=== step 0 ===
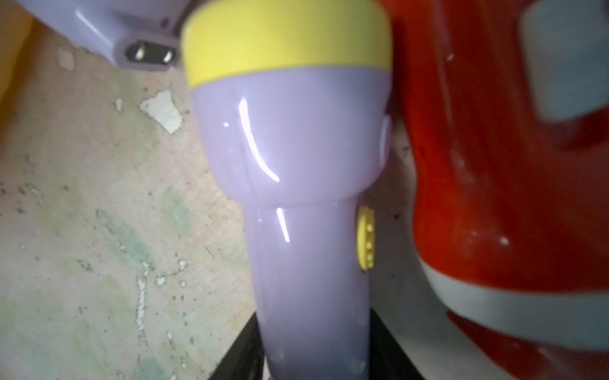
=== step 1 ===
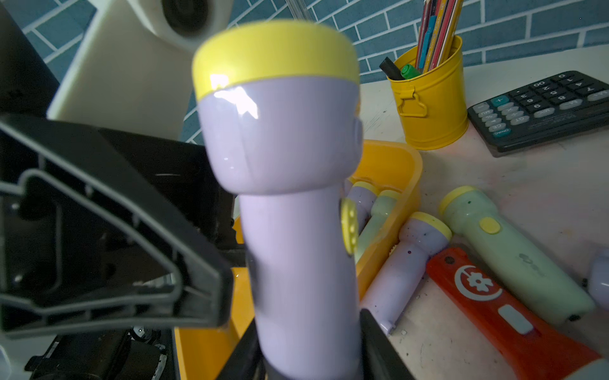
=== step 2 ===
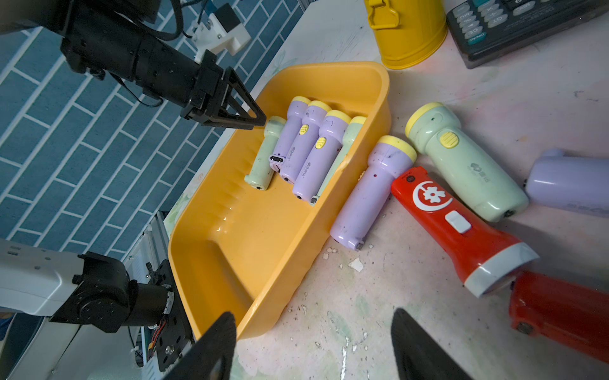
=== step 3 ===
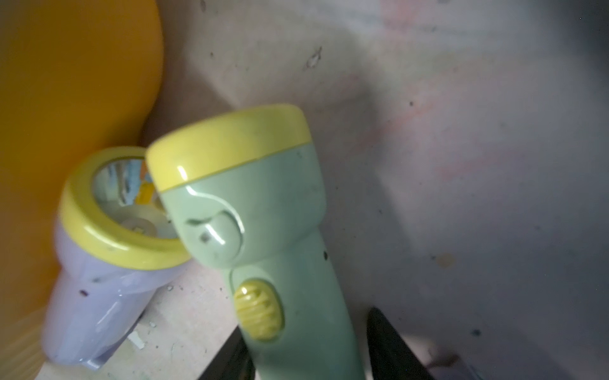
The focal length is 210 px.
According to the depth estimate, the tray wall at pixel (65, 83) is 6 centimeters from the camera.
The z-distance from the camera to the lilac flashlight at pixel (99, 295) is 8 centimeters.
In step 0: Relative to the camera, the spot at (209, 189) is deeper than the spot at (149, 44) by 3 centimeters.
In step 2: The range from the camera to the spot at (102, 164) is 50 centimeters.
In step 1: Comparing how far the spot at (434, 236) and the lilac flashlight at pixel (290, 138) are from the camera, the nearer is the lilac flashlight at pixel (290, 138).
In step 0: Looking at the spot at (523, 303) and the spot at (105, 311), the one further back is the spot at (105, 311).
